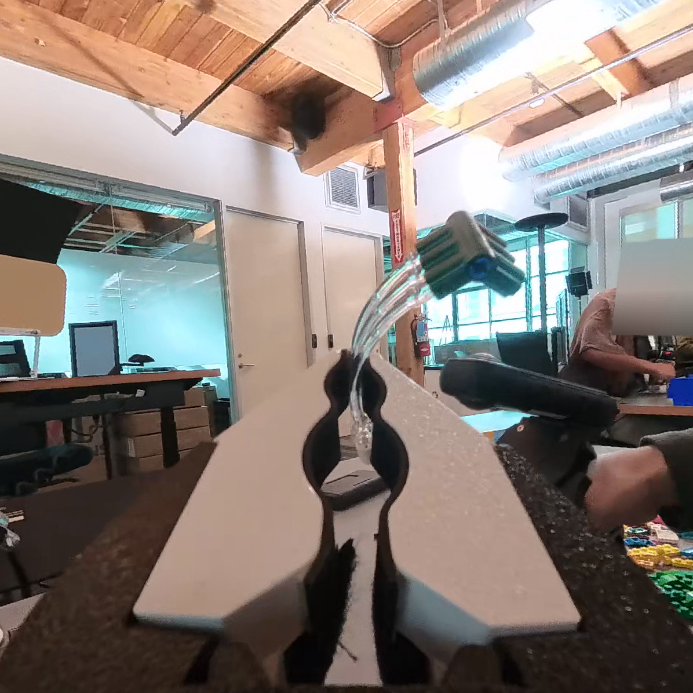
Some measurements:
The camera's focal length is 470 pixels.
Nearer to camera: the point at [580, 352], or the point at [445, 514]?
Going with the point at [445, 514].
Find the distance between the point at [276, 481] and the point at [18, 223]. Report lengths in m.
1.66m
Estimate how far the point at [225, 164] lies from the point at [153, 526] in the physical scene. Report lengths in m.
roughly 4.90m
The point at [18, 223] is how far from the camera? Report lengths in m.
1.41m, roughly.
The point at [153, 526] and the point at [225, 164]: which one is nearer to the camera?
The nearer one is the point at [153, 526].
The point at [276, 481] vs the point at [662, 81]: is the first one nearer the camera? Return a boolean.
true
